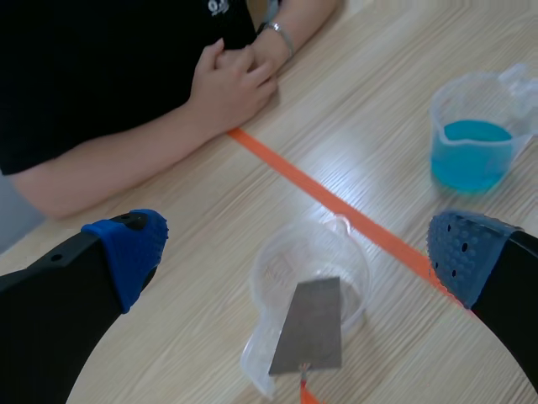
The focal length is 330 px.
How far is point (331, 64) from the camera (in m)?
0.529
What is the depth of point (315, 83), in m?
0.513
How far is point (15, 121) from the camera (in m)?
0.416
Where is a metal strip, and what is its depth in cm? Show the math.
Position in the image: (312, 331)
Edge pixels: (282, 327), (340, 325)
Size in pixels = √((340 - 282)² + (327 - 325)²) = 58 px
Physical size ≈ 4.4 cm
Distance from the camera = focal length × physical size / size in pixels = 330 × 4.4 / 58 = 25.0 cm
